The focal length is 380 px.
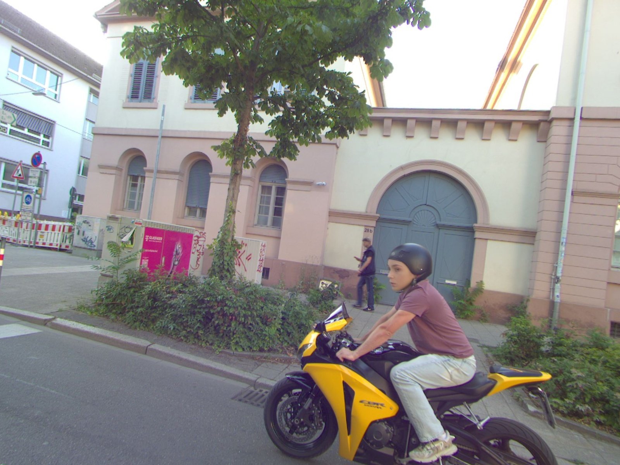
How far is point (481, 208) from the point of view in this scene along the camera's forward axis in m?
10.8

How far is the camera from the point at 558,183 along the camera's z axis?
32.7ft

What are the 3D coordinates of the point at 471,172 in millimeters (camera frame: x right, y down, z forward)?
(4428, -1582, 10924)

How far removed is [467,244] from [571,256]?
2.34m

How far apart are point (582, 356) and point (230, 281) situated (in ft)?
18.1

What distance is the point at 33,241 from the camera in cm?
1465

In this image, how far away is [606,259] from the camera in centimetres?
960

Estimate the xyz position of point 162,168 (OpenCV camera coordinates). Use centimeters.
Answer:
(-510, -214, 1302)

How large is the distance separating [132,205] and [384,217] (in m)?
9.21

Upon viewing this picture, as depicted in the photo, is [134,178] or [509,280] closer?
[509,280]

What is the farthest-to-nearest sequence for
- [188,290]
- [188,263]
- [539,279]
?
[539,279]
[188,263]
[188,290]

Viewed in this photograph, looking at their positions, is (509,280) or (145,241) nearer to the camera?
(145,241)

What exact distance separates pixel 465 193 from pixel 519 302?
3.11 meters

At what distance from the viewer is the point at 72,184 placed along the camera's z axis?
25.4 meters

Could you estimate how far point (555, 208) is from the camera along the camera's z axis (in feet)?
32.6

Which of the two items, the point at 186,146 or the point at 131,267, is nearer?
the point at 131,267

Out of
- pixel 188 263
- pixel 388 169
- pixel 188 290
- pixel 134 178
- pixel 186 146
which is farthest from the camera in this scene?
pixel 134 178

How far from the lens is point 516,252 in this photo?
412 inches

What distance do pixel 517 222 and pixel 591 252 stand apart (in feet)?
5.65

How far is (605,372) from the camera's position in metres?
5.18

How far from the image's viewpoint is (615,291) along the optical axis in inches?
382

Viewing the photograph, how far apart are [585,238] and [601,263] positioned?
67 cm

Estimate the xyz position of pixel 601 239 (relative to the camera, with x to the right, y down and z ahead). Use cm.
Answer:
(699, 17, 967)
